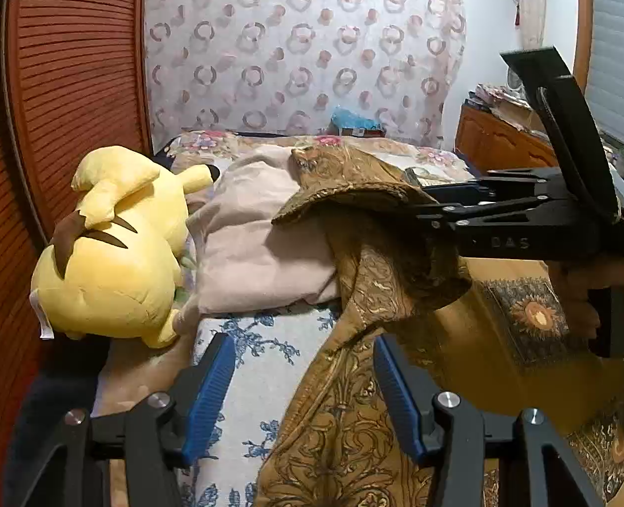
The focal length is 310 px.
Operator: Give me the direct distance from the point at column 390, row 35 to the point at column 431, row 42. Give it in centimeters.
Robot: I'd say 30 centimeters.
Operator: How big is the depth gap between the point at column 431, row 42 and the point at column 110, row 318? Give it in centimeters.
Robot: The point at column 431, row 42 is 132 centimeters farther back.
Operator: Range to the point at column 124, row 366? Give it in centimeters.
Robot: It's about 39 centimeters away.
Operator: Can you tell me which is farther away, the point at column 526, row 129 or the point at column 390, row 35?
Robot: The point at column 390, row 35 is deeper.
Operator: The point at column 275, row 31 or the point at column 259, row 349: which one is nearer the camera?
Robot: The point at column 259, row 349 sits closer.
